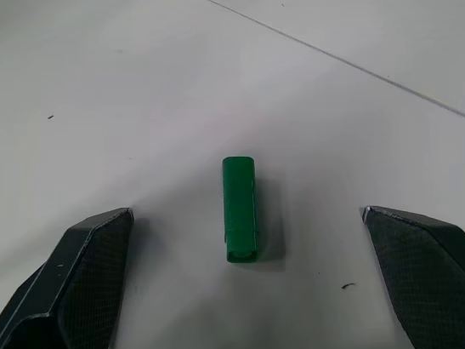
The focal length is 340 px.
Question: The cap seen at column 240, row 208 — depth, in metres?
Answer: 0.097 m.

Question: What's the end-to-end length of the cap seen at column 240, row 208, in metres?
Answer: 0.033 m.

